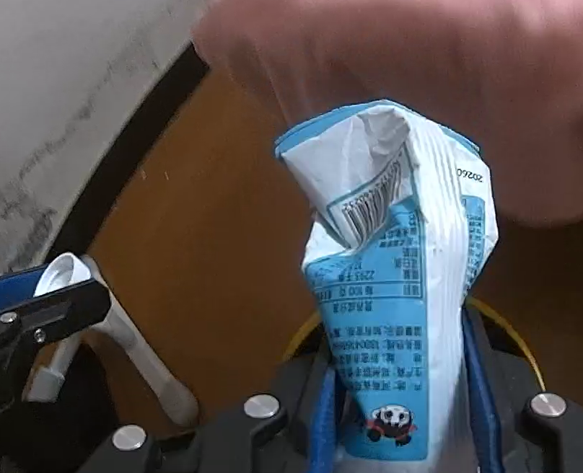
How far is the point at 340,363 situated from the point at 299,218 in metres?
0.671

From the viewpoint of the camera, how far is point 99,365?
34.69 inches

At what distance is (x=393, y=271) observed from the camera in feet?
0.289

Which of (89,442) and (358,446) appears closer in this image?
(358,446)

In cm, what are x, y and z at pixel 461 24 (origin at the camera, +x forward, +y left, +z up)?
(20.8, -8.7, 11.6)

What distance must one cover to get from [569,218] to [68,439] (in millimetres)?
823

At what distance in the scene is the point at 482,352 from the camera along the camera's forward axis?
8.7 cm

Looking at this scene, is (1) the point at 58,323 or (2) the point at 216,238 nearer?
(1) the point at 58,323

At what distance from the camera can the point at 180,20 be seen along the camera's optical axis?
94.9cm

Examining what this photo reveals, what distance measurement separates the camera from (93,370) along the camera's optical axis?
33.52 inches

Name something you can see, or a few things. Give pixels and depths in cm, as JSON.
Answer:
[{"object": "wrapper", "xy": [403, 321], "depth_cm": 8.7}]

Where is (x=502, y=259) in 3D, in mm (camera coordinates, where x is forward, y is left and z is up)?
(569, -292, -34)

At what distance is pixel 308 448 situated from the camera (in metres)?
0.072

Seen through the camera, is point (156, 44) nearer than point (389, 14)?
No

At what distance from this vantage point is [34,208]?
919 mm

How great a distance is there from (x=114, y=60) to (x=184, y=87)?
208 millimetres

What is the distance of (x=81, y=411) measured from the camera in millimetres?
747

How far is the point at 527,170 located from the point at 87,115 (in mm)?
933
